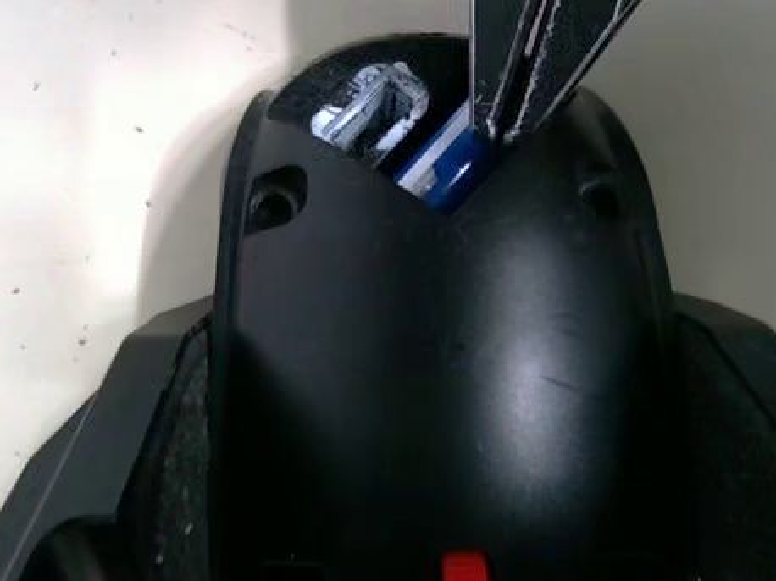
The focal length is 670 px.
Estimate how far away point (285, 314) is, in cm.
7.9
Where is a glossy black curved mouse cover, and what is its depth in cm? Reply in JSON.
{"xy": [439, 385], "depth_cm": 7.6}
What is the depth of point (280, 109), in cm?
8.9
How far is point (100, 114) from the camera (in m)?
0.12
